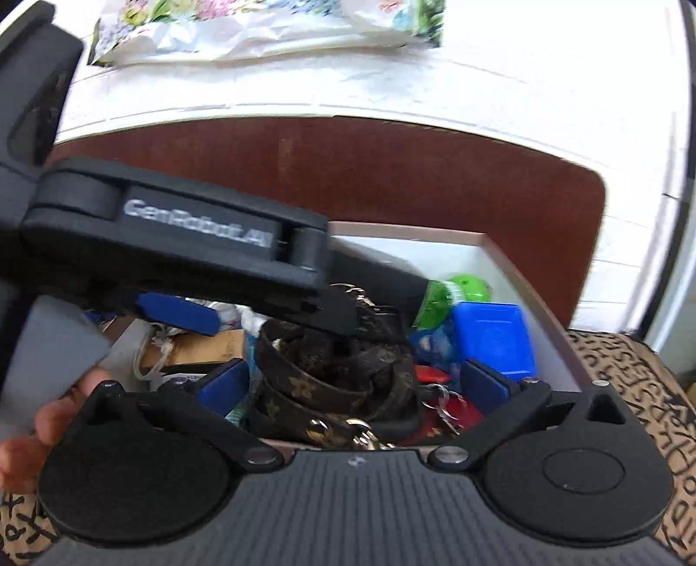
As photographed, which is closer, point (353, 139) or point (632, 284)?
point (353, 139)

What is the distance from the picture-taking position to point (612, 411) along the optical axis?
6.6 centimetres

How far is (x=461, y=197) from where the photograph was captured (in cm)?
33.7

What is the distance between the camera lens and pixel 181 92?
0.304 metres

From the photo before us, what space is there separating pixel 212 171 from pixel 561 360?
1.233 feet

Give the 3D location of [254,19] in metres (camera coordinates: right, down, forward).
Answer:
(-0.110, -0.282, 0.248)

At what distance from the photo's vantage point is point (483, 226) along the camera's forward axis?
35.0cm

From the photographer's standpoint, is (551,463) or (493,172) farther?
(493,172)

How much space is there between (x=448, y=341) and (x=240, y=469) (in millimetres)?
167

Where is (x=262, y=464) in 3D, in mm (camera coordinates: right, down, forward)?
(-18, 35, 53)

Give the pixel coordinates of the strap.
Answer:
(331, 375)

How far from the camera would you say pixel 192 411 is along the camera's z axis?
69 millimetres

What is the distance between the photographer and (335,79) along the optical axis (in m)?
0.314

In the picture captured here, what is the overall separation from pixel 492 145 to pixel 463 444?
0.338 meters

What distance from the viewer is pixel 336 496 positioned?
0.046 m

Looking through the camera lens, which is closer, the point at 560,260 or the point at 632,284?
the point at 560,260

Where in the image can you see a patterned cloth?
[627,383]

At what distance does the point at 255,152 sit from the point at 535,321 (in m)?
0.315

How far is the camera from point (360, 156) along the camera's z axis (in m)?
0.322
